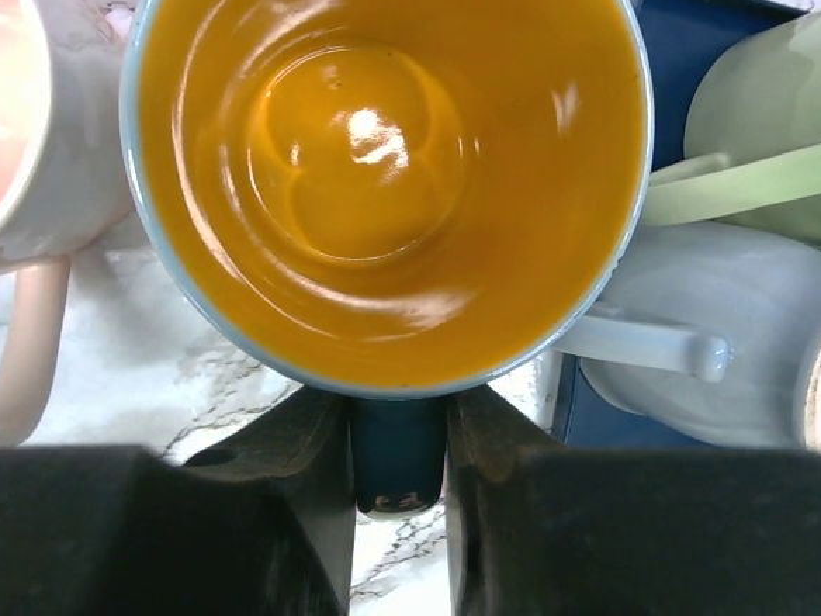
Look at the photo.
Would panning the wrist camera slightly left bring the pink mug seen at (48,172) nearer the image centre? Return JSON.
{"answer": "yes"}
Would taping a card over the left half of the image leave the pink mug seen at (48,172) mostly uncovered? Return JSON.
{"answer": "no"}
